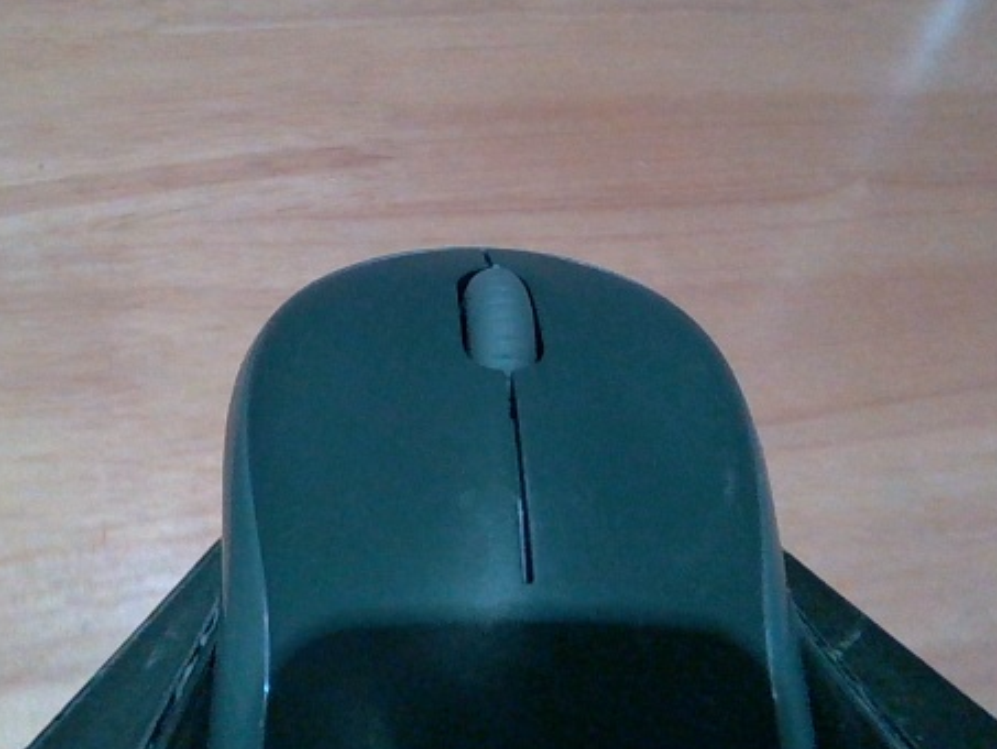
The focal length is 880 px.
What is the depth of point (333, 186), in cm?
21.9
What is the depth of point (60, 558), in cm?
15.2
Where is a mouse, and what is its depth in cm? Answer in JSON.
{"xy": [509, 653], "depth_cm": 7.2}
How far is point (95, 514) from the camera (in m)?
0.158
